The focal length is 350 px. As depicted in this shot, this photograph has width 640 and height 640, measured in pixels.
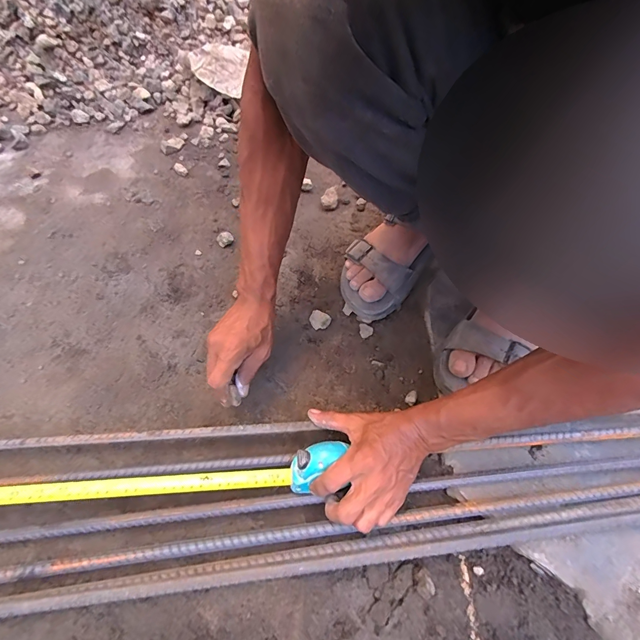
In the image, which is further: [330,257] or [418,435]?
[330,257]

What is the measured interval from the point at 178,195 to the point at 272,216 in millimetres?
357

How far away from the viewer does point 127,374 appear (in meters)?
0.485

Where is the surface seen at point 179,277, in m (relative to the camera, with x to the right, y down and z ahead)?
(-0.229, -0.069, 0.572)

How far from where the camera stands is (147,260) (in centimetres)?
58.3

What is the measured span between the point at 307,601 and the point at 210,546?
119 millimetres

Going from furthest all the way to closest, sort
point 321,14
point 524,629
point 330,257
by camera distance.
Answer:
1. point 330,257
2. point 524,629
3. point 321,14

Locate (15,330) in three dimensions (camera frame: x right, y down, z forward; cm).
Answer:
(-44.2, 1.5, 51.2)

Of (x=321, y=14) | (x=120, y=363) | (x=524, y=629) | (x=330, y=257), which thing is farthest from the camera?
(x=330, y=257)

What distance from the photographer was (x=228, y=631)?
0.355 meters

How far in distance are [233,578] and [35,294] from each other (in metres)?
0.497

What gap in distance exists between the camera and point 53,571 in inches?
13.89

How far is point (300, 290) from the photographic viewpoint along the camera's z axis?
570mm

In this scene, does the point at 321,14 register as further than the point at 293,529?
No

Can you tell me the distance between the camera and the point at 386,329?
21.02 inches

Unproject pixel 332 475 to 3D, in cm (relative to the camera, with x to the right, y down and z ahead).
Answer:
(1.2, 15.2, 34.5)

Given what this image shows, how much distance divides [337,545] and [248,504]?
10.4 cm

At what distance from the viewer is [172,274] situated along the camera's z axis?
1.881ft

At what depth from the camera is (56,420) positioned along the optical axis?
0.452 m

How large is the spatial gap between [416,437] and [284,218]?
0.286 meters

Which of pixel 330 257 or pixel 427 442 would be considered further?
pixel 330 257

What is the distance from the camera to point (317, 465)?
14.11 inches

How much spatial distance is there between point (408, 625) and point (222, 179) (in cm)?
72.9
